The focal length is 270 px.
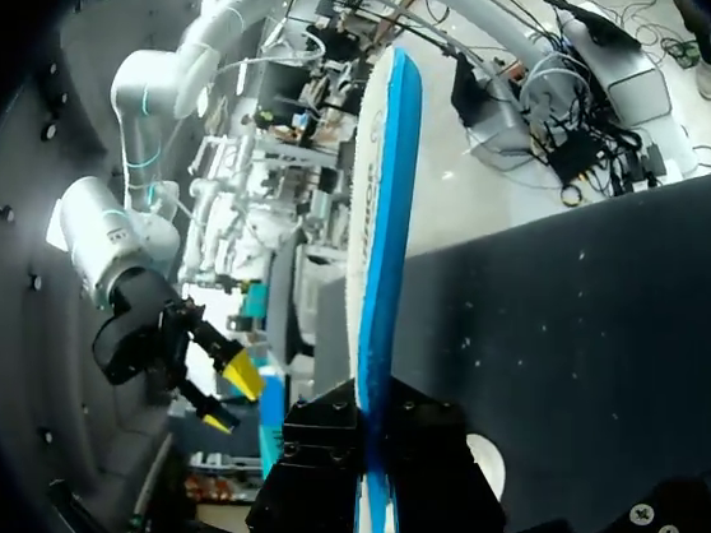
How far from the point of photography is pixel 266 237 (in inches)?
178.53

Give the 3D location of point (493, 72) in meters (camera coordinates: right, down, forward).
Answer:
(0.503, -0.754, 0.724)

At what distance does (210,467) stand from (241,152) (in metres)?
3.899

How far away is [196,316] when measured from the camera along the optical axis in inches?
7.68

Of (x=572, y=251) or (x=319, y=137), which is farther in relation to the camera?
(x=319, y=137)

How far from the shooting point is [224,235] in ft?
7.276

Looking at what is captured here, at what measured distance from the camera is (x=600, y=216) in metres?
0.132

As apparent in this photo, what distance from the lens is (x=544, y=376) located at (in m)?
0.157

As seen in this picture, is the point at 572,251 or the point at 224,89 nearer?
the point at 572,251

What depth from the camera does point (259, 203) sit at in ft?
12.205

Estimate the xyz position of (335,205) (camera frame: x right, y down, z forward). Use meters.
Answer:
(-0.249, -0.752, 3.292)

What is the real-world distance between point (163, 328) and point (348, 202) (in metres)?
2.312

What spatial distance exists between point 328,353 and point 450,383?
415mm

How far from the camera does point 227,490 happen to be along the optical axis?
246.8 centimetres

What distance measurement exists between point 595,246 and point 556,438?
0.147m

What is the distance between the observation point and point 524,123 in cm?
68.2

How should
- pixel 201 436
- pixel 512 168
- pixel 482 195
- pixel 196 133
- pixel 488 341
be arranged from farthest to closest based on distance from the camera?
1. pixel 196 133
2. pixel 201 436
3. pixel 482 195
4. pixel 512 168
5. pixel 488 341

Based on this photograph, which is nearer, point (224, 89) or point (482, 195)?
point (482, 195)

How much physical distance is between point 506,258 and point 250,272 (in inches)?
186.44

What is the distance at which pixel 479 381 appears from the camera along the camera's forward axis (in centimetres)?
21.7

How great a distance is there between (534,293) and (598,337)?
0.068m

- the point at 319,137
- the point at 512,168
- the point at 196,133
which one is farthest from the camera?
the point at 196,133

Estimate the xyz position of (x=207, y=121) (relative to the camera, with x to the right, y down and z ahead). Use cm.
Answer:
(-298.4, -290.4, 420.8)
